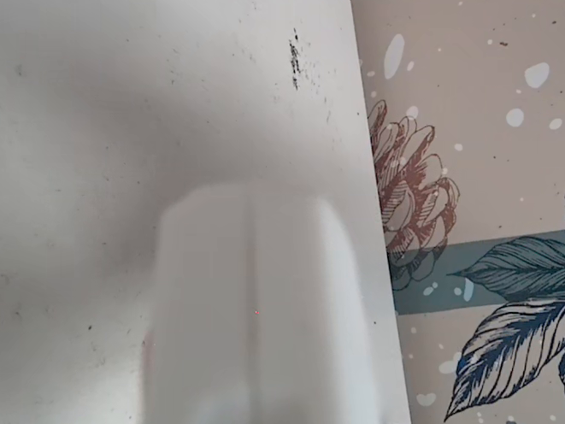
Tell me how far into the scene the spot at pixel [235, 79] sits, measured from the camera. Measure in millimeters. ~438 millimeters
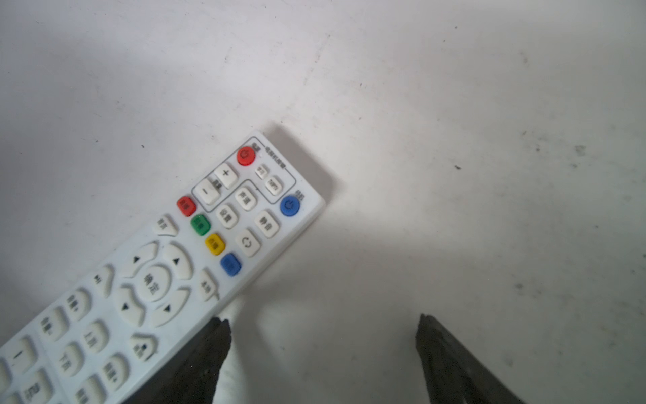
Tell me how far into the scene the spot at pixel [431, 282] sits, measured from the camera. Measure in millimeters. ~102 millimeters
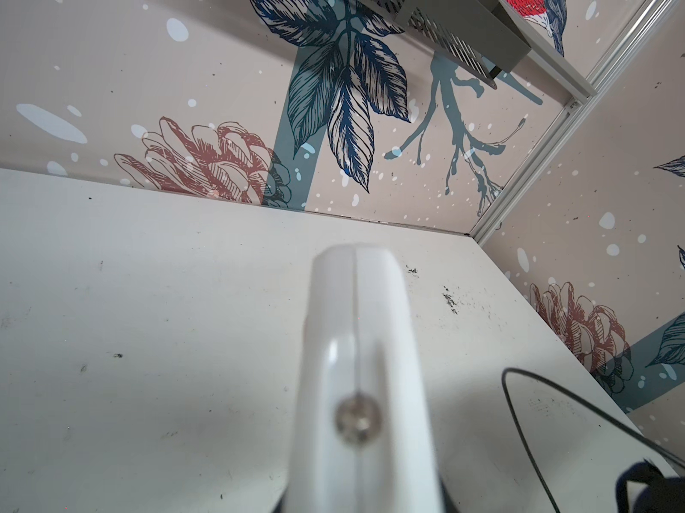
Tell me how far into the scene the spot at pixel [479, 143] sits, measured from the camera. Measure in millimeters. ~664 millimeters
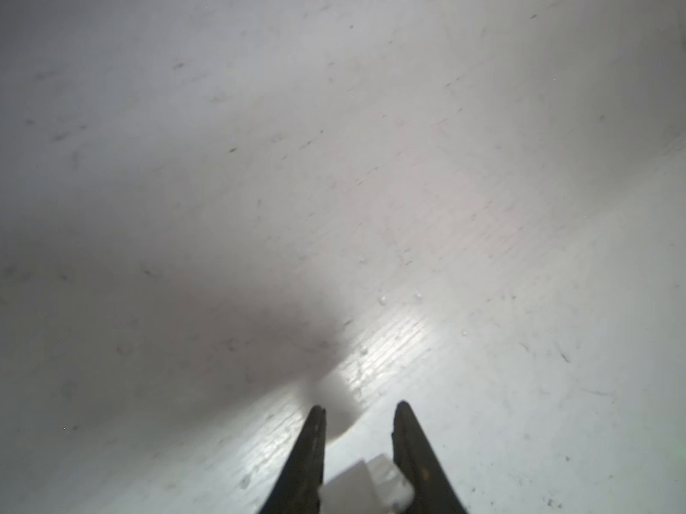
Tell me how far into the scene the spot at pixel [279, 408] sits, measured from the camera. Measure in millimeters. ~112 millimeters
